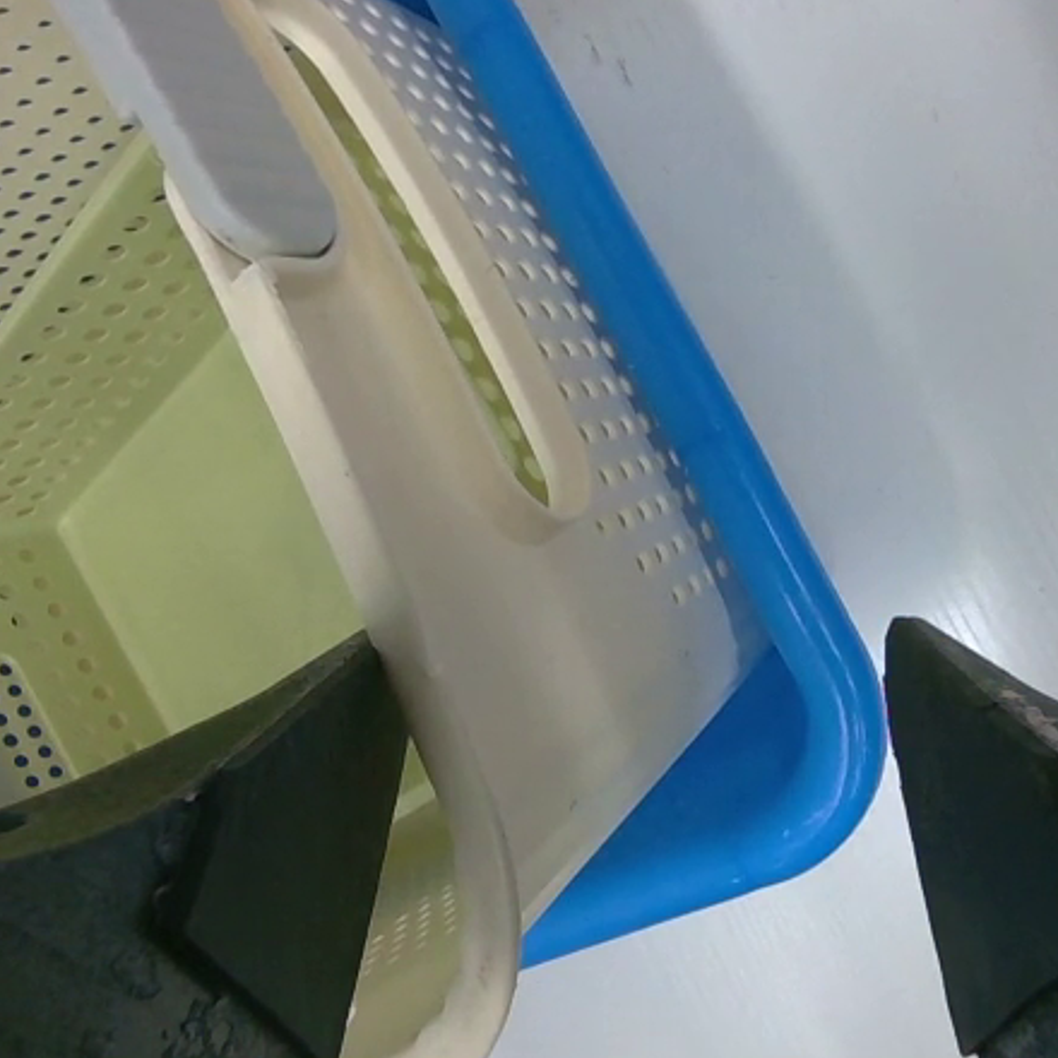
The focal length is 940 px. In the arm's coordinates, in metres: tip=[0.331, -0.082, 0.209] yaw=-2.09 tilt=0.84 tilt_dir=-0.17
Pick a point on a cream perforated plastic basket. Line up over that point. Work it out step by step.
Cream perforated plastic basket: pixel (143, 510)
Spot straight below the gripper: (769, 565)
Gap right in the image ≈ -0.326 m
Gap up in the image ≈ -0.006 m (measured in the arm's xy plane; from this camera angle, the point appears above the landing spot)
Image right, in the arm's axes = (cos(yaw), sin(yaw)) = (cos(-2.09), sin(-2.09)) = (-0.496, -0.868)
Image up, in the arm's axes = (-sin(yaw), cos(yaw)) = (0.868, -0.496)
Move = gap right × image right + gap up × image up = -0.326 × (-0.496, -0.868) + (-0.006) × (0.868, -0.496) = (0.156, 0.286) m
Goal = tip + move = (0.331, -0.082) + (0.156, 0.286) = (0.487, 0.204) m
Length of the move = √(0.156² + 0.286²) = 0.326 m
Lined up to begin with (within 0.02 m)? 0.326 ≥ 0.02, so no
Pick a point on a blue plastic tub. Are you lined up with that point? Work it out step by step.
Blue plastic tub: pixel (773, 787)
Spot straight below the gripper: (769, 565)
Gap right in the image ≈ 0.000 m
Gap up in the image ≈ -0.056 m
Image right, in the arm's axes = (cos(yaw), sin(yaw)) = (cos(-2.09), sin(-2.09)) = (-0.496, -0.868)
Image up, in the arm's axes = (-sin(yaw), cos(yaw)) = (0.868, -0.496)
Move = gap right × image right + gap up × image up = 0.000 × (-0.496, -0.868) + (-0.056) × (0.868, -0.496) = (-0.049, 0.028) m
Goal = tip + move = (0.331, -0.082) + (-0.049, 0.028) = (0.282, -0.054) m
Length of the move = √((-0.049)² + 0.028²) = 0.056 m
Lined up (within 0.02 m)? 0.056 ≥ 0.02, so no
